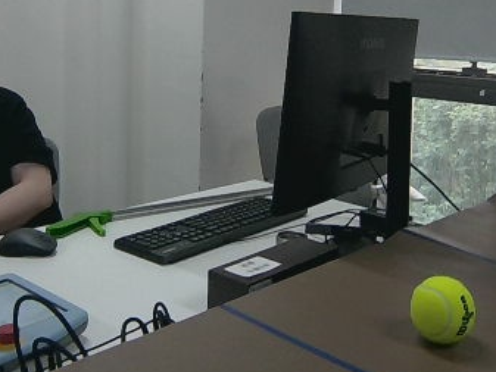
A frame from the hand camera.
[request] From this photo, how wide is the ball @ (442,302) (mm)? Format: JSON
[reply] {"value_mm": 67}
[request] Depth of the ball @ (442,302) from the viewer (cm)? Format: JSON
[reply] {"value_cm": 72.1}
